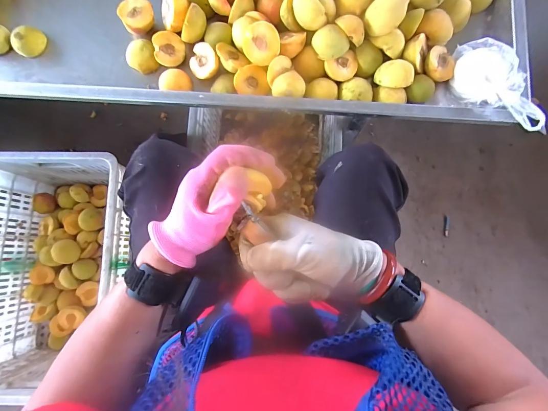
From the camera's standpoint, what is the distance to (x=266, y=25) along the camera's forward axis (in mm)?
478

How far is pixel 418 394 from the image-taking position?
0.219 metres

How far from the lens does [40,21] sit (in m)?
0.595

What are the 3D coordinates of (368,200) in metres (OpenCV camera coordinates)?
(0.147, -0.008, 0.449)

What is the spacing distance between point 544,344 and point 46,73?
1.500 m

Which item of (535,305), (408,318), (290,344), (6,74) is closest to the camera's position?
(408,318)

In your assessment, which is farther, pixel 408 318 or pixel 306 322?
pixel 306 322

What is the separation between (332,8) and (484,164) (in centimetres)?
75.1

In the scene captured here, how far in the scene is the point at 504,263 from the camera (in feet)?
2.988

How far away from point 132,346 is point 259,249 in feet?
0.545

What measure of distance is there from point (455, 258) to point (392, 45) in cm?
71.3

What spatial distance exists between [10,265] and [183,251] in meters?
0.805

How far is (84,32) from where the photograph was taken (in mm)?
587

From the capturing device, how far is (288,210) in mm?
827

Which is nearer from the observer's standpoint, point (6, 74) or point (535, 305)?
point (6, 74)

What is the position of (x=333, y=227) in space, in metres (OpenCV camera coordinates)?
(0.094, 0.035, 0.460)

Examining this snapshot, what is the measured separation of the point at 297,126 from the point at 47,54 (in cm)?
65.5

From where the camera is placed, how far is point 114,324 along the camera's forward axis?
283mm

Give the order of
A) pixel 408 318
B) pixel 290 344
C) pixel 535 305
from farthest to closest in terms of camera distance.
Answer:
1. pixel 535 305
2. pixel 290 344
3. pixel 408 318

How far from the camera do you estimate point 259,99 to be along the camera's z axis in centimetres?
49.5

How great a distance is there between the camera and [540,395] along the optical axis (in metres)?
0.255

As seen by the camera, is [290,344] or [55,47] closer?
[290,344]

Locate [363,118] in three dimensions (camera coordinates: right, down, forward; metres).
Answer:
(0.193, -0.186, 0.621)
